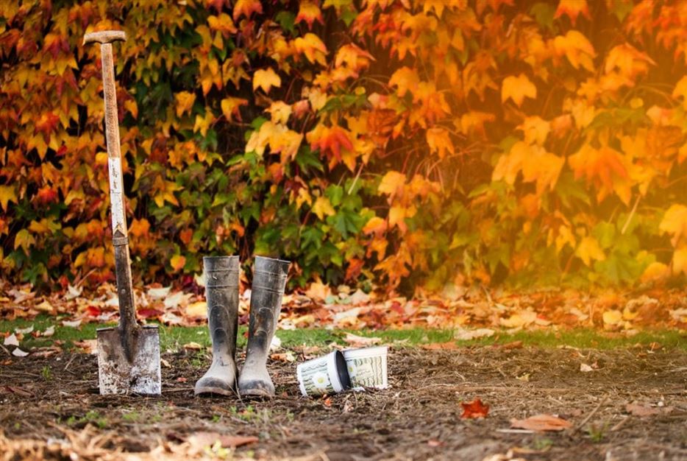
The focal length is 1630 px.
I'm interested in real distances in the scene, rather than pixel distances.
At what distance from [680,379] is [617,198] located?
348 centimetres

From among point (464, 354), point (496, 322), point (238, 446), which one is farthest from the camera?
point (496, 322)

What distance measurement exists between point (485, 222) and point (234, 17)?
1.95 metres

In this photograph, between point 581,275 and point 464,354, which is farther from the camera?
point 581,275

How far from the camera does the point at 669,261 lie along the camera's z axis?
887cm

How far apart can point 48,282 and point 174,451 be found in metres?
7.15

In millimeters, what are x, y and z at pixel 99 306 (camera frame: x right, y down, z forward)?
(-1389, 434, 9297)

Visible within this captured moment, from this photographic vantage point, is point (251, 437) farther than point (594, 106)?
No

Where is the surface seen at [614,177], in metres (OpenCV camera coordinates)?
(1.38, -0.27, 8.31)

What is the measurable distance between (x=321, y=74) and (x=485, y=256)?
4.70 feet

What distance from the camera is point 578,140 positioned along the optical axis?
8.67 m

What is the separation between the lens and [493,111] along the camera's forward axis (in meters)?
9.30

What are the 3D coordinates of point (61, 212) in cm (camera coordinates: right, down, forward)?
(-187, -12, 1083)

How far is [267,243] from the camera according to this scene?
9937mm

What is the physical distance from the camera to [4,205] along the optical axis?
10.7m

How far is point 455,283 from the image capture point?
9.55 metres

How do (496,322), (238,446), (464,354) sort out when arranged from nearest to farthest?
(238,446), (464,354), (496,322)

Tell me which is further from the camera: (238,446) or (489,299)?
(489,299)

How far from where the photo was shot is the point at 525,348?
6.73 metres

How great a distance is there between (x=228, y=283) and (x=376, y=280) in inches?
173

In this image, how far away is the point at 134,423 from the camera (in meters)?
4.17

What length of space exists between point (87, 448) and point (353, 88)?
20.7 ft

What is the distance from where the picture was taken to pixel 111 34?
5637 mm
